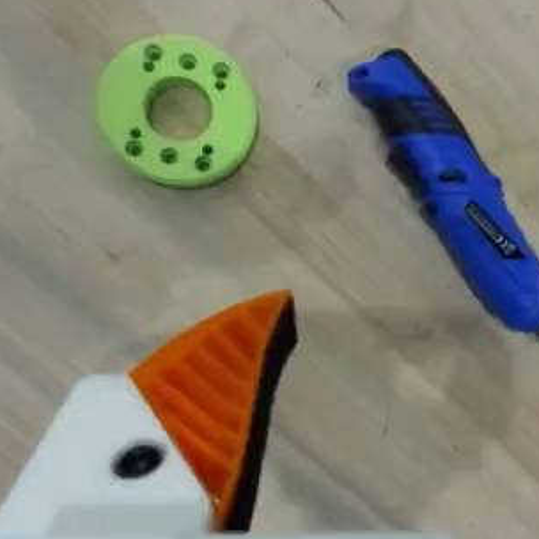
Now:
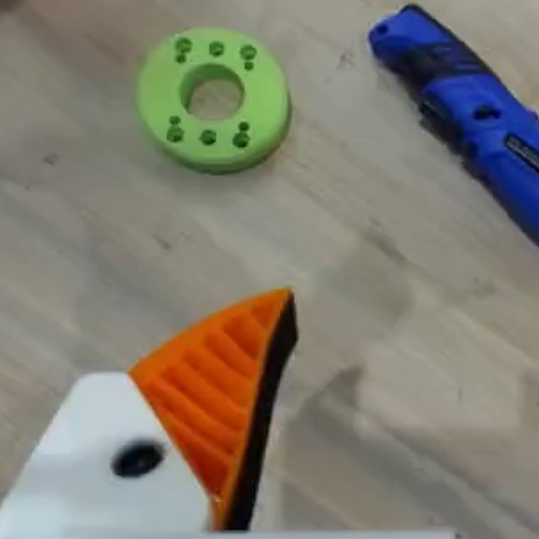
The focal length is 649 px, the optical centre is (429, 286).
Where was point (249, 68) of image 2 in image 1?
[220, 87]
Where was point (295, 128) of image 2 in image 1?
[259, 151]
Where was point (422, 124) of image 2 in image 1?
[388, 166]
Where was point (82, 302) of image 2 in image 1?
[19, 305]
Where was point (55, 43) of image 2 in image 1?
[9, 19]
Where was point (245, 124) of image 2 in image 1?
[209, 148]
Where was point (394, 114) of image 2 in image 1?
[361, 150]
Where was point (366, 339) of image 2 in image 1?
[303, 372]
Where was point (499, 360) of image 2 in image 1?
[425, 404]
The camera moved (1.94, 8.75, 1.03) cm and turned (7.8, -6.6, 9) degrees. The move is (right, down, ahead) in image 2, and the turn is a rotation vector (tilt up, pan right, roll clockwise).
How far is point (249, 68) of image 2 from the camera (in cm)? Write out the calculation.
Match in image 1: (220, 87)
Lens distortion: small
With the camera's turn undone = (220, 87) rotated by (-7.8, 6.6, -9) degrees = (284, 212)
Parallax in y = 212 - 68 = 144 px
Pixels from centre = 212 - 286 = -74 px
Depth = (focal length * move down - pixels from centre * move ahead) / parallax = (649 * 8.75 - (-74) * 1.03) / 144 = (5678.75 - (-76.22)) / 144 = 5754.97 / 144 = 40.0 cm
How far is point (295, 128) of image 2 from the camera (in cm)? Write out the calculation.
Match in image 1: (259, 151)
Lens distortion: small
With the camera's turn undone = (259, 151) rotated by (-7.8, 6.6, -9) degrees = (327, 264)
Parallax in y = 264 - 128 = 136 px
Pixels from centre = 264 - 286 = -22 px
Depth = (focal length * move down - pixels from centre * move ahead) / parallax = (649 * 8.75 - (-22) * 1.03) / 136 = (5678.75 - (-22.66)) / 136 = 5701.41 / 136 = 41.9 cm
